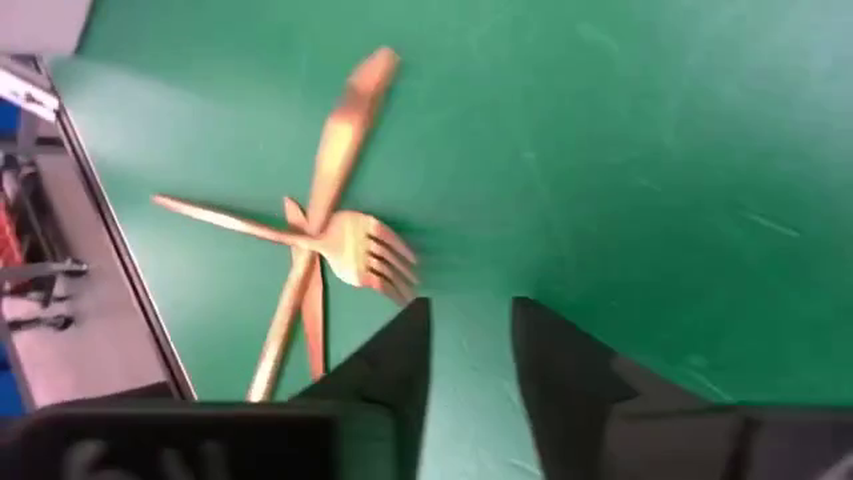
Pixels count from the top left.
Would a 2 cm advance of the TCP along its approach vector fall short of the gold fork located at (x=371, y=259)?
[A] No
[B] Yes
[B] Yes
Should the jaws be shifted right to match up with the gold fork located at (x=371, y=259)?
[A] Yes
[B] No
[B] No
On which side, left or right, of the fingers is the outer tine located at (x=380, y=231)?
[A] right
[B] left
[B] left
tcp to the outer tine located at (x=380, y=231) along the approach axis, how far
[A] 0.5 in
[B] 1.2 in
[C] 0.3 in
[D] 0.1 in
[B] 1.2 in
